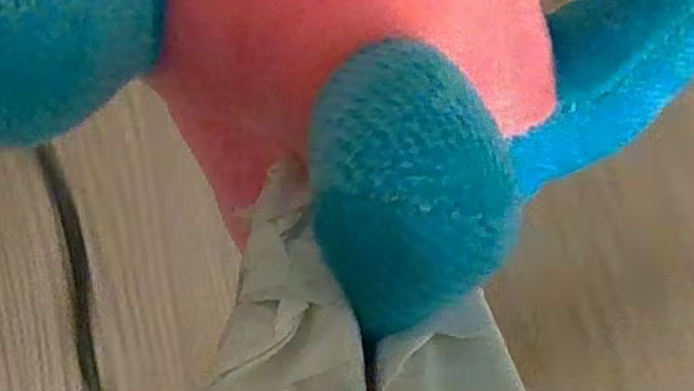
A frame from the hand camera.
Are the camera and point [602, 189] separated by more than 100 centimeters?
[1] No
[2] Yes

[1]

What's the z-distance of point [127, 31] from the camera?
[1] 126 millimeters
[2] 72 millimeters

[1]

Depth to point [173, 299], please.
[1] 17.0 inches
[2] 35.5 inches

[1]

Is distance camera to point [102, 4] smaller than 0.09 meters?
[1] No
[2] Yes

[1]

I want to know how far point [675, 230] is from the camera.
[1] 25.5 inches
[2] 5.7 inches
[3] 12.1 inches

[1]

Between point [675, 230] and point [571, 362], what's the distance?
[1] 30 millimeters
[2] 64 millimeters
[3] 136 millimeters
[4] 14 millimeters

[3]

